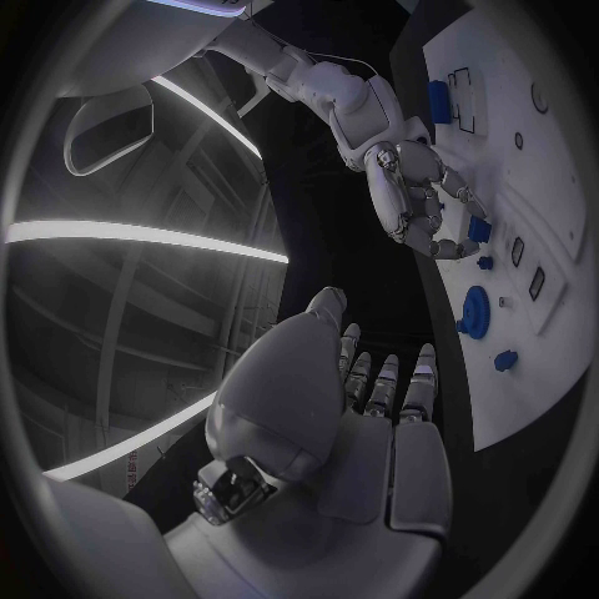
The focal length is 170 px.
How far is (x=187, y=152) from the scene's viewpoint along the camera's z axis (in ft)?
5.780

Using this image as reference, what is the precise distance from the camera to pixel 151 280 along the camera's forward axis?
1.647 meters

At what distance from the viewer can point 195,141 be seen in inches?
71.19
